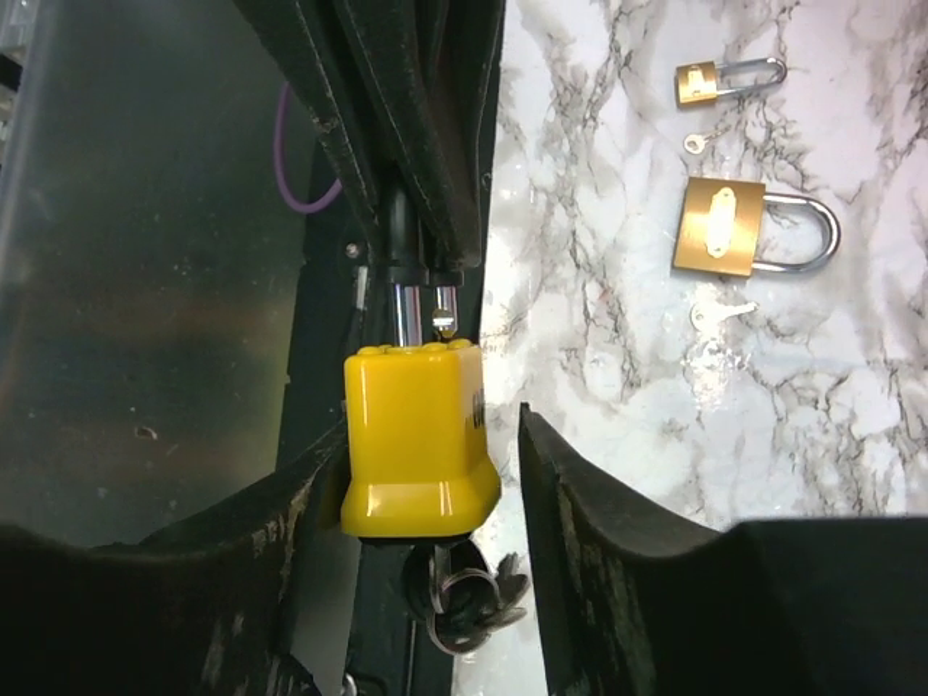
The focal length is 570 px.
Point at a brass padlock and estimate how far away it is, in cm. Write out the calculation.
Location: (722, 210)
Opposite edges: (681, 221), (838, 240)
Span in the image = √((838 − 681)² + (240 − 221)²) = 158 px
Physical span ≈ 10.0 cm
Depth = focal length × physical span / span in the image = 570 × 10.0 / 158 = 36.1 cm
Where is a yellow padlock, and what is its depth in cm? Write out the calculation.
Location: (424, 471)
Opposite edges: (414, 347), (421, 537)
Span in the image = √((421 − 414)² + (537 − 347)²) = 190 px
Physical span ≈ 3.4 cm
Depth = focal length × physical span / span in the image = 570 × 3.4 / 190 = 10.2 cm
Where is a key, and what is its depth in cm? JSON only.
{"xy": [706, 315], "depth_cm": 39.1}
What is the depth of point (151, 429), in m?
0.49
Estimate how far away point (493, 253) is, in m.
0.44
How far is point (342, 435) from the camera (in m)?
0.12
